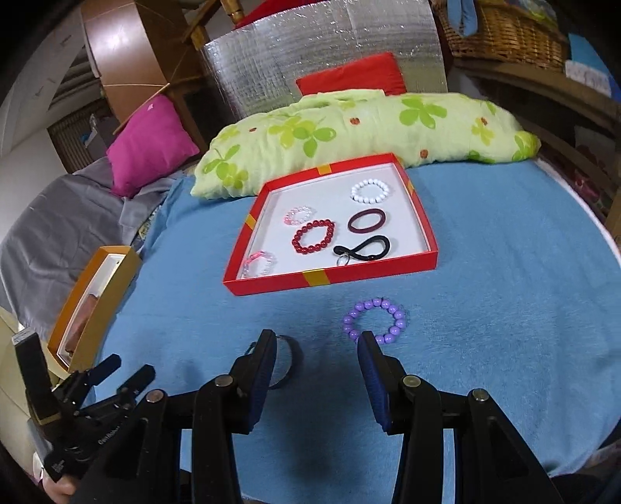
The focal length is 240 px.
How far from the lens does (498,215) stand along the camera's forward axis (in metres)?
0.27

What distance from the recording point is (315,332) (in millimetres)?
246

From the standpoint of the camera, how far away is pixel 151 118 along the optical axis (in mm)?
606

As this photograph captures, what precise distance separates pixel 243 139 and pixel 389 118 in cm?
32.7

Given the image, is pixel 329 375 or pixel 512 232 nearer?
pixel 329 375

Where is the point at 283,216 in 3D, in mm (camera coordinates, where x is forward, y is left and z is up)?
(405, 55, 100)

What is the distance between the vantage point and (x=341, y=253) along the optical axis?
0.29m

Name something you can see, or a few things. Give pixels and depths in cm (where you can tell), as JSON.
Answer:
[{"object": "dark bangle", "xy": [285, 366]}, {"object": "red bead bracelet", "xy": [314, 237]}, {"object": "red tray", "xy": [330, 277], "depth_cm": 27.2}, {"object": "green flowered pillow", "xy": [368, 127], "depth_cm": 38.5}, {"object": "purple bead bracelet", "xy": [375, 321]}, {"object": "white bead bracelet", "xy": [369, 190]}]

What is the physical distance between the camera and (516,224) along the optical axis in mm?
251

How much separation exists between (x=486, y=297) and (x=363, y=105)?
42.8 cm

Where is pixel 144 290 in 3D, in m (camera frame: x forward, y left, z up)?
(0.413, 0.360, -0.037)

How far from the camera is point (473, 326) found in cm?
19.2

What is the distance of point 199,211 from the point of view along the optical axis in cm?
57.9

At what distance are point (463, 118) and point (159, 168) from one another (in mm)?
936

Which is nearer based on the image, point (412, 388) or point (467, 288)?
point (412, 388)

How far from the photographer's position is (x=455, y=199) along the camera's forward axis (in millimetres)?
318

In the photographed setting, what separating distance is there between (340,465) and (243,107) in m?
1.24

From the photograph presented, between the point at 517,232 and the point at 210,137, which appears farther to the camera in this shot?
the point at 210,137
